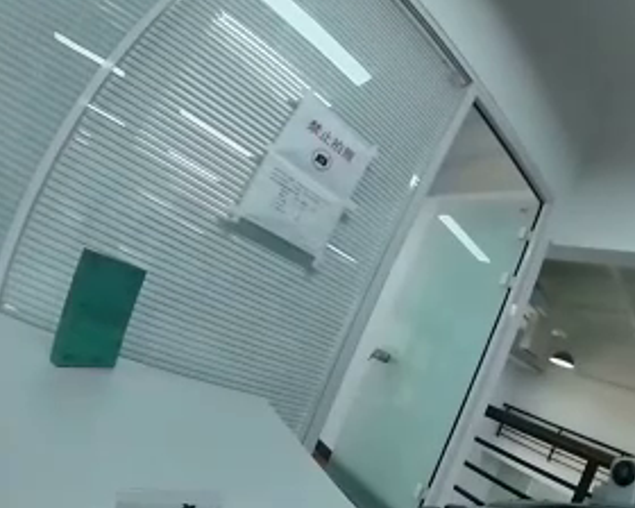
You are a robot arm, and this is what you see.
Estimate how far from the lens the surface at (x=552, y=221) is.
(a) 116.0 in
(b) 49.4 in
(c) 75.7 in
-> c
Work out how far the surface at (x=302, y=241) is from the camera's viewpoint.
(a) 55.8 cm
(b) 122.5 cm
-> b
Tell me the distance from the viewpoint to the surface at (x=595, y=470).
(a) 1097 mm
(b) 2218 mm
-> a
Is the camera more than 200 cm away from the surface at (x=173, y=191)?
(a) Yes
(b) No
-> b
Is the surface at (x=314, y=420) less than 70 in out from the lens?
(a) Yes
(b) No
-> a
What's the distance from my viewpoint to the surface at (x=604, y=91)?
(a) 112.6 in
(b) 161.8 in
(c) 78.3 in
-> c
